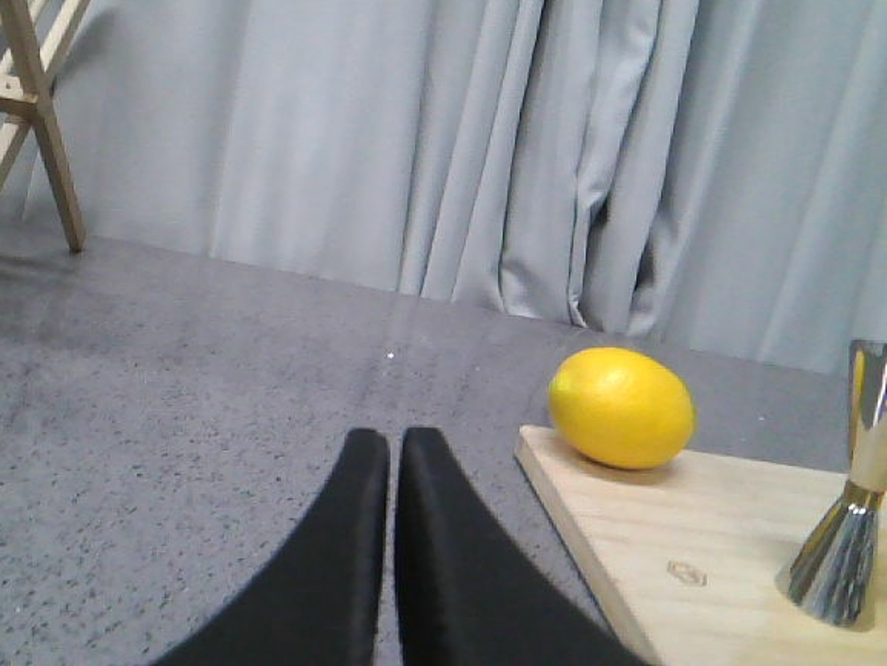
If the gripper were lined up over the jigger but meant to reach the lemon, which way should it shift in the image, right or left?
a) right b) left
b)
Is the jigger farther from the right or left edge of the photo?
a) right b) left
b)
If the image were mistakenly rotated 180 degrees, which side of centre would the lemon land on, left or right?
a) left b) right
a)
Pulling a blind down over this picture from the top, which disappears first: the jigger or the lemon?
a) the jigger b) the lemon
b)
